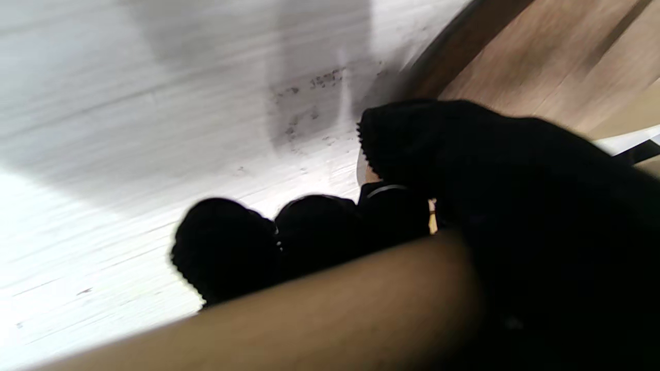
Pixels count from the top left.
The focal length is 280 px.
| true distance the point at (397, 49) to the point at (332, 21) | 3.2 cm |
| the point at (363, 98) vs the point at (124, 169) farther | the point at (363, 98) |
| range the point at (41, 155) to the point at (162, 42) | 5.0 cm |
